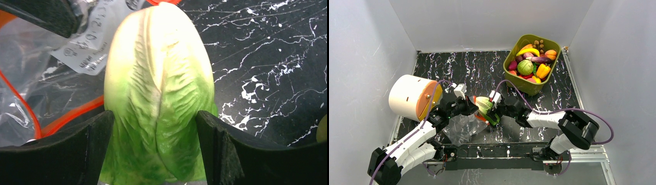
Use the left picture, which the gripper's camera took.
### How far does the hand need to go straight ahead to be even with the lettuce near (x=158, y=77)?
0.4 inches

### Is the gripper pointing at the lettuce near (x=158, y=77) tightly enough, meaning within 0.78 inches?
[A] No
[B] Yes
[A] No

